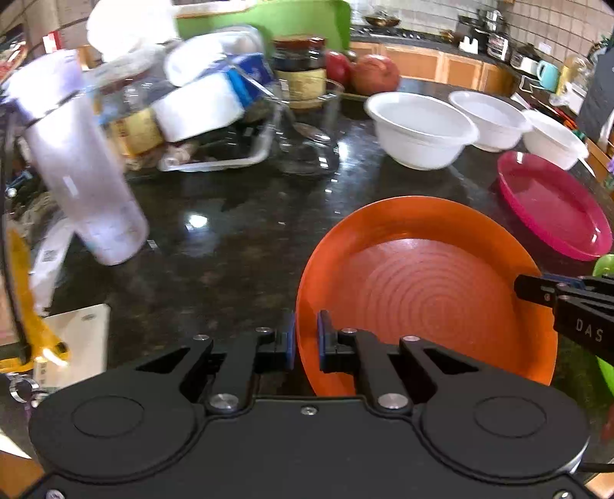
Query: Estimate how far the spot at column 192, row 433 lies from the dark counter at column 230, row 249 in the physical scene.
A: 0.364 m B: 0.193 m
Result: B: 0.193 m
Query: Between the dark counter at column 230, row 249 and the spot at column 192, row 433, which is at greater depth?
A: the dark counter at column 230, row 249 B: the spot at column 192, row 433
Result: A: the dark counter at column 230, row 249
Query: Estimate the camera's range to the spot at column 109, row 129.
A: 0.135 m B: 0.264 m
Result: B: 0.264 m
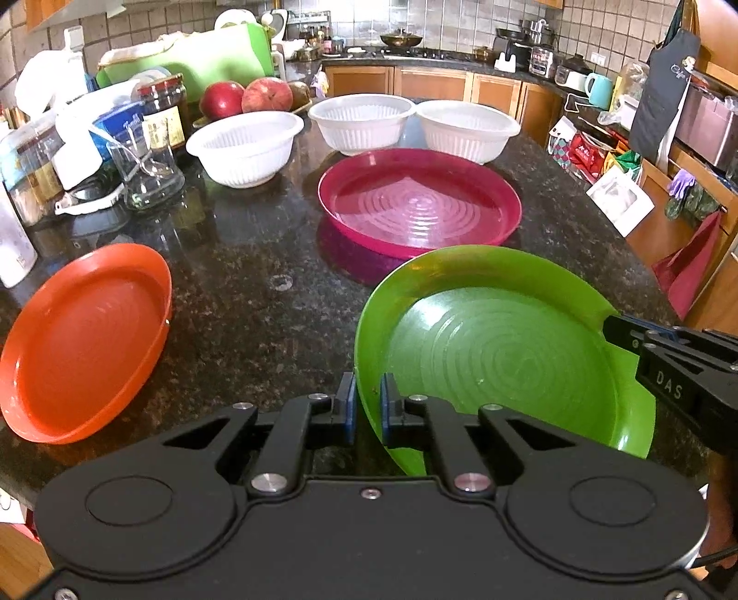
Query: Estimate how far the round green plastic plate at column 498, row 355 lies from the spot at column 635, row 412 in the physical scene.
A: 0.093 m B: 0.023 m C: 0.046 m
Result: A: 0.093 m
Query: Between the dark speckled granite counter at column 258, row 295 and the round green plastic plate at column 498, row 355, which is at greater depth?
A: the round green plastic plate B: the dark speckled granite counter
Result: B: the dark speckled granite counter
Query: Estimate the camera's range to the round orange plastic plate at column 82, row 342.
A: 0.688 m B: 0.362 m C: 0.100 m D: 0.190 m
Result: D: 0.190 m
